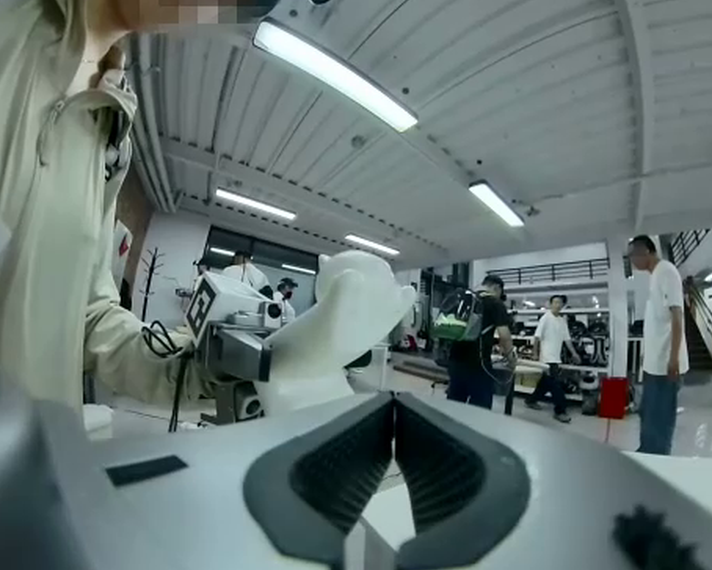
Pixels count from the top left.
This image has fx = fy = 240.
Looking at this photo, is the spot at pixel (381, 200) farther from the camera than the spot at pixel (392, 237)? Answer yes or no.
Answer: No.
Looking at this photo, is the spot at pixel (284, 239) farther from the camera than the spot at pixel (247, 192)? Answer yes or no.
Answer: Yes.
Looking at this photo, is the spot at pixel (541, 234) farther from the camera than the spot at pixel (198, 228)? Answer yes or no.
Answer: No.
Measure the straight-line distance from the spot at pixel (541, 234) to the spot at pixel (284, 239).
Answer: approx 5.01 m
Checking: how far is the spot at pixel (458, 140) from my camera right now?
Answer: I'd say 1.95 m.
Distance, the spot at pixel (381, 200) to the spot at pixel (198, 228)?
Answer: Roughly 3.55 m.
